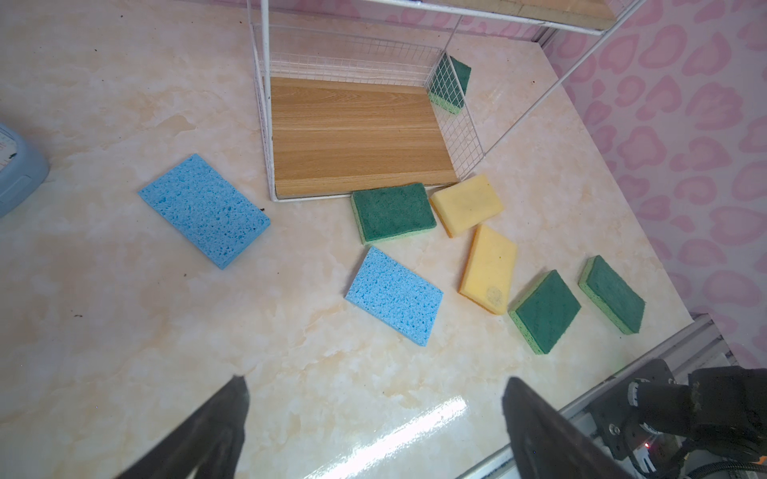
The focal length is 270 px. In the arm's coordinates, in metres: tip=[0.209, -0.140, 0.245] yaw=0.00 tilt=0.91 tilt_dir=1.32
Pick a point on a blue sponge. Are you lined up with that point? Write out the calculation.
Blue sponge: at (203, 210)
Spot straight below the gripper: (309, 369)
Gap right in the image ≈ -0.138 m
Gap up in the image ≈ 0.158 m
Image right, in the arm's axes = (cos(yaw), sin(yaw)) = (cos(0.00), sin(0.00)) = (1.000, 0.000)
Image up, in the arm's axes = (-sin(yaw), cos(yaw)) = (0.000, 1.000)
Move = gap right × image right + gap up × image up = -0.138 × (1.000, 0.000) + 0.158 × (0.000, 1.000) = (-0.138, 0.158) m
New position = tip + move = (0.209, -0.140) + (-0.138, 0.158) = (0.071, 0.018) m
Distance to move = √((-0.138)² + 0.158²) = 0.210 m
Lined up (within 0.02 m)? 0.210 ≥ 0.02, so no
